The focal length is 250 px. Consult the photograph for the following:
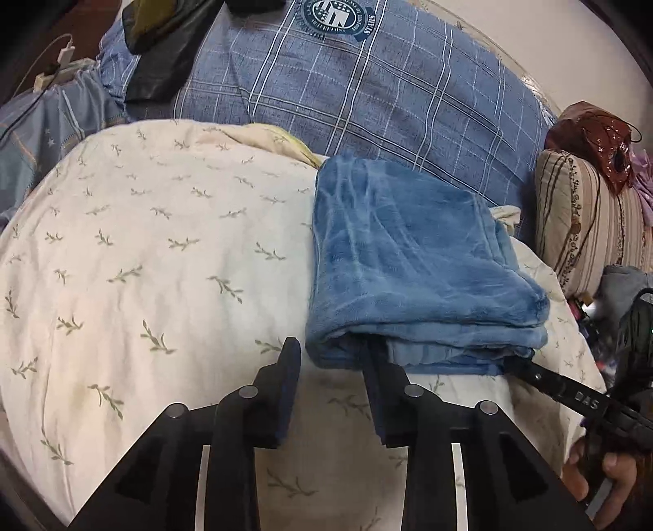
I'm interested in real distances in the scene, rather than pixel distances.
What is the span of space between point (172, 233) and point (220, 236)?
40 millimetres

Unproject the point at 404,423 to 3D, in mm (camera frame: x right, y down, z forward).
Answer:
(24, 47, 70)

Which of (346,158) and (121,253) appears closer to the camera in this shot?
(121,253)

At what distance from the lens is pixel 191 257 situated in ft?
0.534

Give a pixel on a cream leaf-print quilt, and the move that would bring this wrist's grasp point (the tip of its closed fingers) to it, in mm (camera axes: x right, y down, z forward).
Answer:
(155,253), offset (-124, -52, 21)

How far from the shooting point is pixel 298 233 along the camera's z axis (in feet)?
0.738

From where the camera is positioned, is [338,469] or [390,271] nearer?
[338,469]

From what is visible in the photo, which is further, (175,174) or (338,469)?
(175,174)

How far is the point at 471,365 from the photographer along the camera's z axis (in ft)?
0.533

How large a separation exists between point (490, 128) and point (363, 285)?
485mm

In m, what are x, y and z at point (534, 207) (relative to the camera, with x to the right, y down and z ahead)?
(0.484, -0.166, 0.438)

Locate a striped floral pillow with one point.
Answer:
(584, 229)

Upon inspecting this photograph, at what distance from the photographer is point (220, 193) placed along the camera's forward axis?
225 millimetres

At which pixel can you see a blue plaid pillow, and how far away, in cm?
(367,86), 32.8 cm

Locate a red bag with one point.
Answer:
[596,139]

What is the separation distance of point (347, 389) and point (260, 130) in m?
0.355

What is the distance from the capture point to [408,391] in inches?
3.16

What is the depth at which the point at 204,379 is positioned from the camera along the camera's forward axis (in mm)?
114

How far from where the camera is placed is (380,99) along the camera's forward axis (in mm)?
340

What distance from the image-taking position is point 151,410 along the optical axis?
0.298 feet

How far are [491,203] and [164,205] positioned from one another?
1.790ft
